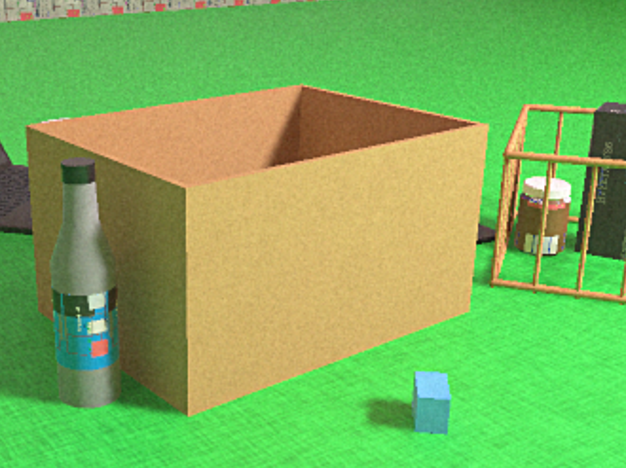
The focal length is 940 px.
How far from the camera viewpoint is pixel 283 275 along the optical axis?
0.90 meters

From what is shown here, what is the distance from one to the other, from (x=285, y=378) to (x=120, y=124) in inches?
14.04

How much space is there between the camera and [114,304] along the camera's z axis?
33.70 inches

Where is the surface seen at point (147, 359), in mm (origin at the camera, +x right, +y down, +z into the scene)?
(-160, 121, 898)

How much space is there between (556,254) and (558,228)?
43mm

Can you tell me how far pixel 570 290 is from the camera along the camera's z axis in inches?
45.99

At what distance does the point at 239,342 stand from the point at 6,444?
0.23 metres

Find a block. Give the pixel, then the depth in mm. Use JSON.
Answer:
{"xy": [431, 402], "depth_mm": 847}

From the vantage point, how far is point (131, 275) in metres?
0.89

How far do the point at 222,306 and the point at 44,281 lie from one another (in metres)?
0.29

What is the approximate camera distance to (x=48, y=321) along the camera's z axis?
1.04 metres

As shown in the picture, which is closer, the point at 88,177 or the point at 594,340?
the point at 88,177

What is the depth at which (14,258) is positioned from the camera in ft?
4.02

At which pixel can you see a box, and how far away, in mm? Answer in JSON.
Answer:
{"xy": [617, 186], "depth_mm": 1276}

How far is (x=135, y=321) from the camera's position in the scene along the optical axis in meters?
0.90

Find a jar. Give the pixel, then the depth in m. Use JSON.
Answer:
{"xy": [532, 216], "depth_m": 1.287}

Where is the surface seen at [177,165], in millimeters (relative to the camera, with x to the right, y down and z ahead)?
(-165, -83, 1141)

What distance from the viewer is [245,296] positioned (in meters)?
0.87
